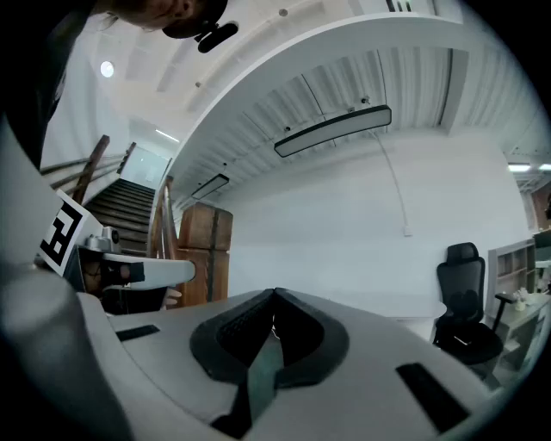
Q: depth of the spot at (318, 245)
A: 146.4cm
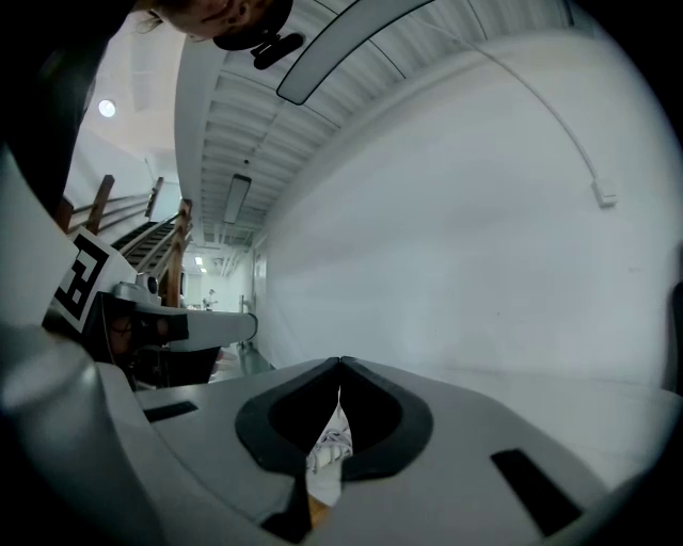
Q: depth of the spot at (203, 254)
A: 383.4cm
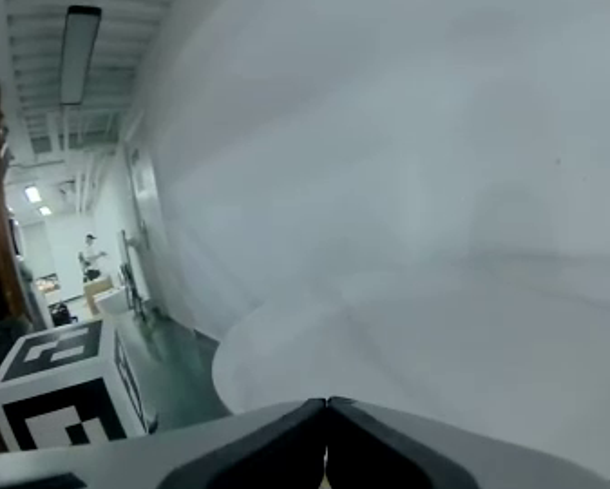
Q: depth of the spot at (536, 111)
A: 45.0cm
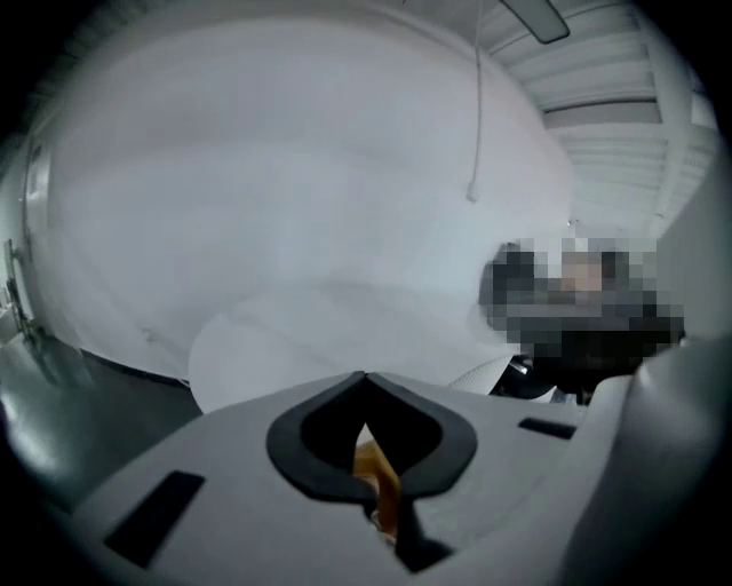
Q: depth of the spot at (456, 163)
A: 71.6cm
